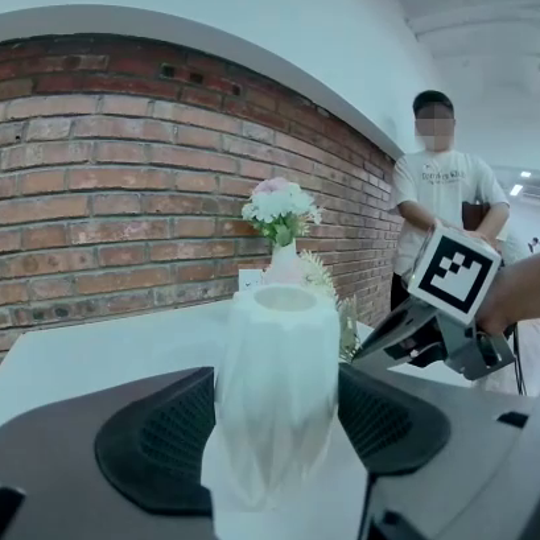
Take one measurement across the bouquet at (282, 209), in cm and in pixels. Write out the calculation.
Physical span ≈ 13.7 cm
Edge pixels: (262, 233), (301, 189)
Span in the image = √((301 - 262)² + (233 - 189)²) = 59 px
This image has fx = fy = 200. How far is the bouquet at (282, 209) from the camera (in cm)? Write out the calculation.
Distance from the camera = focal length × physical span / span in the image = 200 × 13.7 / 59 = 46.4 cm
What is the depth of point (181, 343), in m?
0.366
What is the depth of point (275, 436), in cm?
7.6
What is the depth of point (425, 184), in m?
0.663
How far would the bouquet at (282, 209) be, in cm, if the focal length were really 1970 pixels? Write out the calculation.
Distance from the camera = focal length × physical span / span in the image = 1970 × 13.7 / 59 = 457.4 cm
